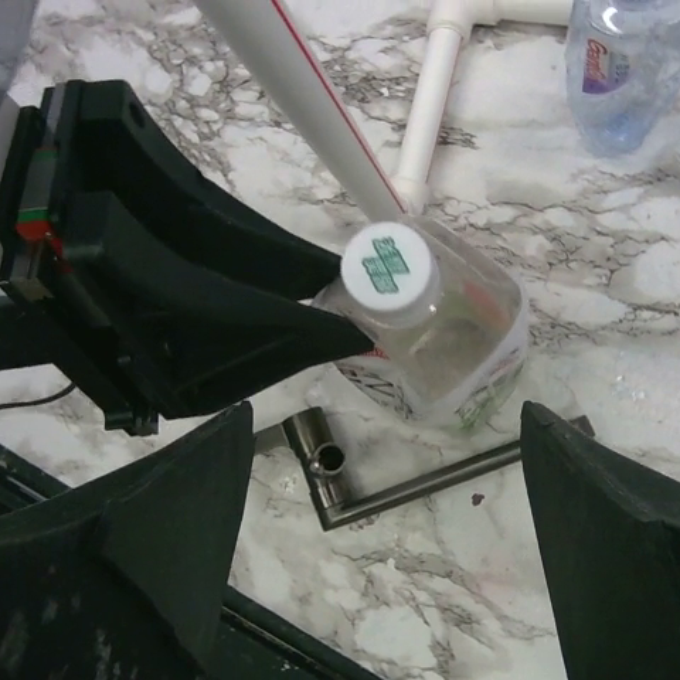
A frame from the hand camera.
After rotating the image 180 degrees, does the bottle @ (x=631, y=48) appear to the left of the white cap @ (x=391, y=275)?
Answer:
yes
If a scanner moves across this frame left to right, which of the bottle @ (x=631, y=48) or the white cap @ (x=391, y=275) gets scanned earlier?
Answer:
the white cap
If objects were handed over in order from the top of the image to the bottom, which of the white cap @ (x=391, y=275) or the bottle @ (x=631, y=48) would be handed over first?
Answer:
the bottle
